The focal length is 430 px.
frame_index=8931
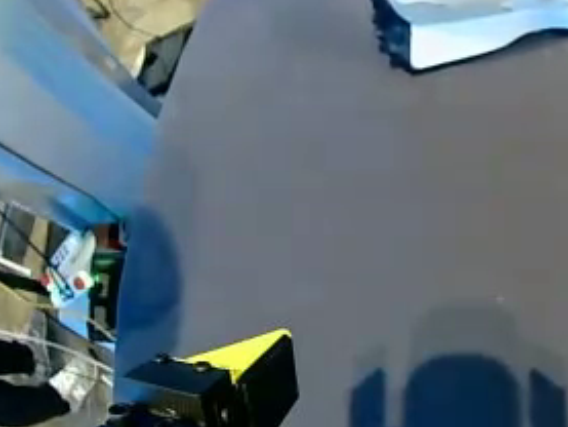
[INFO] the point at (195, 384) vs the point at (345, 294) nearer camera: point at (195, 384)
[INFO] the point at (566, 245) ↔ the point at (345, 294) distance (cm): 14.1
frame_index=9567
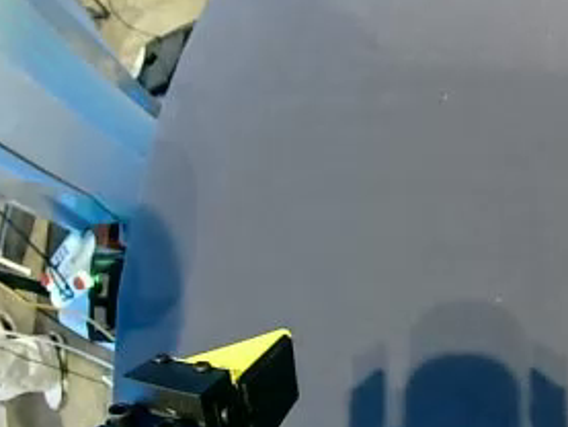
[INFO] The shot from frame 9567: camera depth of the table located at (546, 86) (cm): 24.6
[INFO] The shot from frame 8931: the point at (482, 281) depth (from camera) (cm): 23.2
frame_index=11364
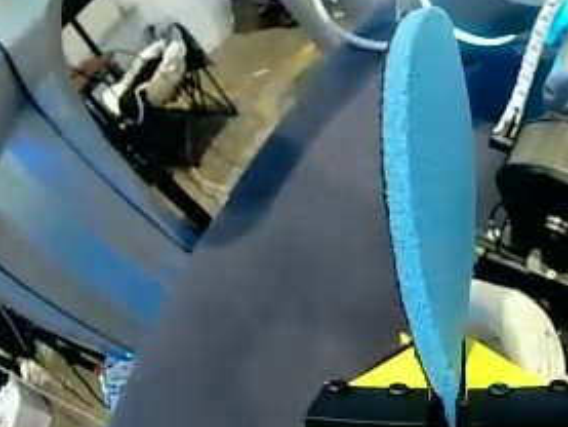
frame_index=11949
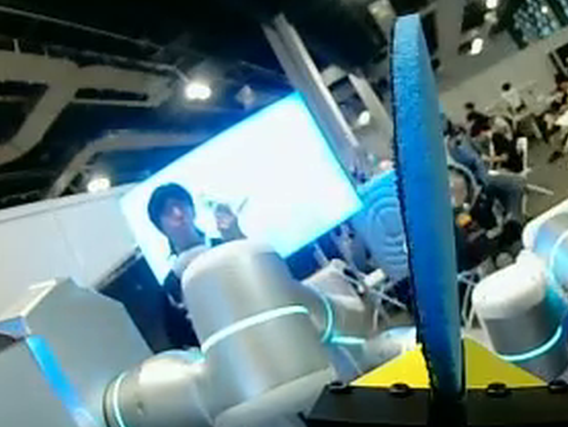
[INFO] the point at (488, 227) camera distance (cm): 347.1
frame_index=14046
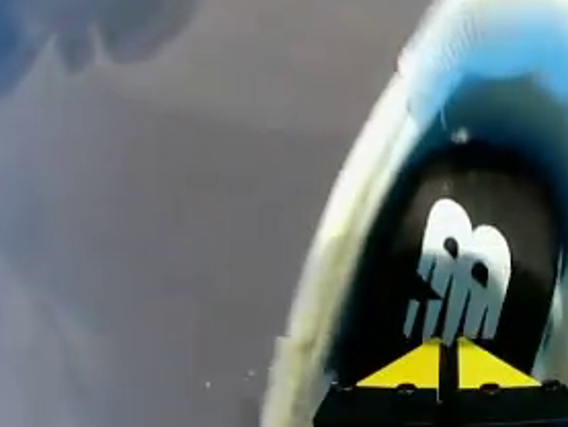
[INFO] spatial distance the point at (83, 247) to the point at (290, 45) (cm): 14.9
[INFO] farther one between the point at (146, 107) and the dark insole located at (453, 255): point at (146, 107)
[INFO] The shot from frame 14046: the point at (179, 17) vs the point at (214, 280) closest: point at (214, 280)
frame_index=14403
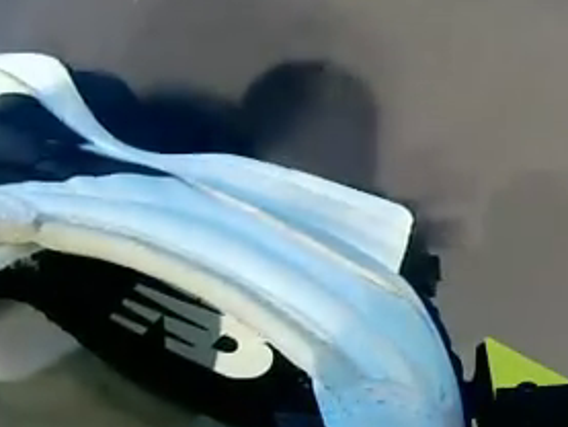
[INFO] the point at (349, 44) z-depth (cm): 19.9
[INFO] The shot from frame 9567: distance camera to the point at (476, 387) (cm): 21.8
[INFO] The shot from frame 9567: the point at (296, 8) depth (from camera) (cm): 36.0
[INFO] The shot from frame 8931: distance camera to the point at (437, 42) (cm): 26.3
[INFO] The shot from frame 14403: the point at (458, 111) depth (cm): 20.1
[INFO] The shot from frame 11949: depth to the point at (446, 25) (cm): 652.2
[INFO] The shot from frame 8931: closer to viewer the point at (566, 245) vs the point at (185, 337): point at (566, 245)
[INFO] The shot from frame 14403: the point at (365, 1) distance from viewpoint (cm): 19.2
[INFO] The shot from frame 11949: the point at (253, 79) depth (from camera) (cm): 670.4
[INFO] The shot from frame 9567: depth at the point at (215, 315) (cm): 30.2
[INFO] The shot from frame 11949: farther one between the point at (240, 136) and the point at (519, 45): point at (519, 45)
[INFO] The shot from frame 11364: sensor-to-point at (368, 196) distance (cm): 36.3
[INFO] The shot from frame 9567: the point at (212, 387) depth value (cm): 8.2
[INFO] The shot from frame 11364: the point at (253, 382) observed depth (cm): 32.5
